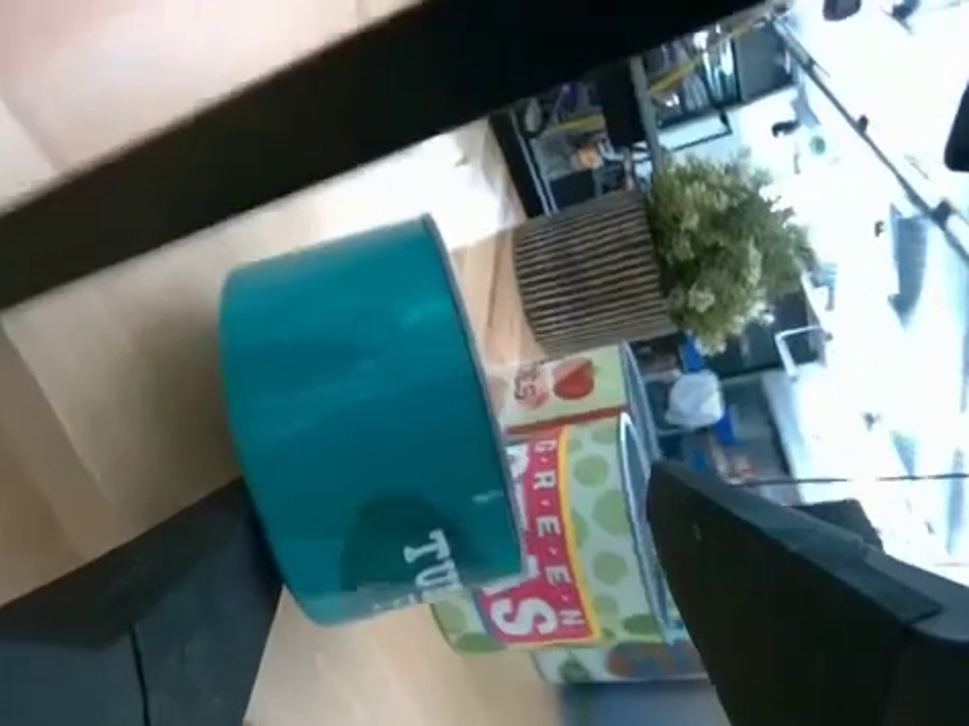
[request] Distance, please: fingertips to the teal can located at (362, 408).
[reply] 27 mm
